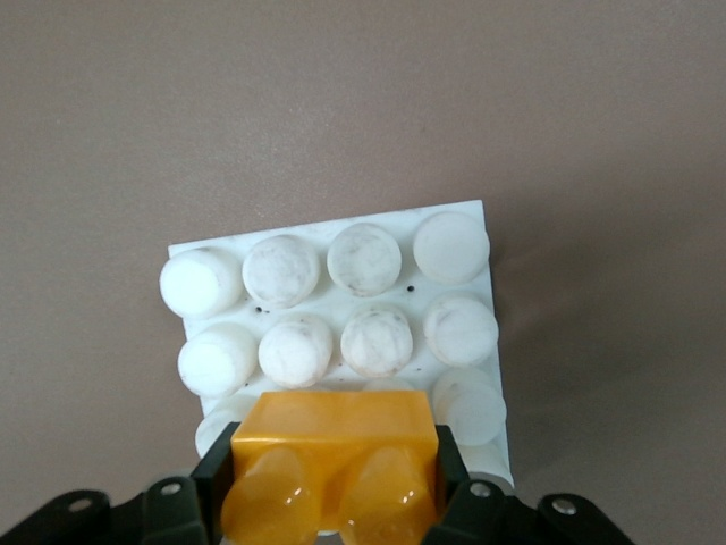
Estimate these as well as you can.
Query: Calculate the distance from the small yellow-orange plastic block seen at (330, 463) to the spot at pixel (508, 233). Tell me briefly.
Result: That's roughly 0.113 meters.
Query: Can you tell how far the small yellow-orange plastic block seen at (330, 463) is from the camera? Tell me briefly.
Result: The depth is 0.129 meters.
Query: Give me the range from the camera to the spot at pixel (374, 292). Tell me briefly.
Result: Depth: 0.167 meters.
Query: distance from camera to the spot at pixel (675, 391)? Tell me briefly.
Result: Roughly 0.187 meters from the viewpoint.
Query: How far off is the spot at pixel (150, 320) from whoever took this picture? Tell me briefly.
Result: I'd estimate 0.191 meters.
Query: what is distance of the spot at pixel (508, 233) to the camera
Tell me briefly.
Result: The spot at pixel (508, 233) sits about 0.180 meters away.
